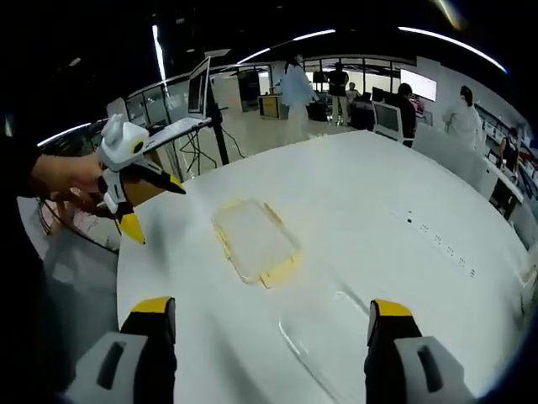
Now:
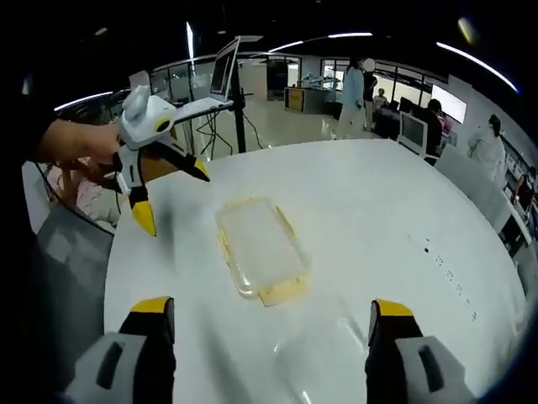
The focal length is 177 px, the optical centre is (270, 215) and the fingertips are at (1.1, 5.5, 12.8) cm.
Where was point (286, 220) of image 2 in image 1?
[274, 213]
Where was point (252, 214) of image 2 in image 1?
[244, 213]
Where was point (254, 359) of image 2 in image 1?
[261, 336]
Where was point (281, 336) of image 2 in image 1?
[282, 311]
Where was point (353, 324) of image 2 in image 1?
[349, 293]
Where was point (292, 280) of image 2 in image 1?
[287, 261]
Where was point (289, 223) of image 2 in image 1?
[278, 216]
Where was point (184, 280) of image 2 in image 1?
[189, 279]
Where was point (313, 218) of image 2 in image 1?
[298, 209]
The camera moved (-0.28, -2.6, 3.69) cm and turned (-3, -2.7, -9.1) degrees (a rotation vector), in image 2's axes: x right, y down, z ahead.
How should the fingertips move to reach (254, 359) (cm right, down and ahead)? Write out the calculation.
Match in image 1: (261, 336)
Lens distortion: too large to triangulate
Depth by eye: about 15.1 cm
Right of the camera: about -1.9 cm
Down from the camera: about 16.3 cm
Offset = (right, down, depth) - fingertips = (-1.9, 16.3, 15.1) - (1.1, 5.5, 12.8) = (-3.0, 10.8, 2.3) cm
Between the fingers? no
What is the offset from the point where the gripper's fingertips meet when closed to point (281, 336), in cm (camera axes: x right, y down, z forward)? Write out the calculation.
Match in image 1: (282, 311)
Lens distortion: too large to triangulate
Depth by eye: about 17.2 cm
Right of the camera: about 1.2 cm
Down from the camera: about 14.1 cm
Offset = (right, down, depth) - fingertips = (1.2, 14.1, 17.2) - (1.1, 5.5, 12.8) = (0.1, 8.6, 4.4) cm
Between the fingers? no
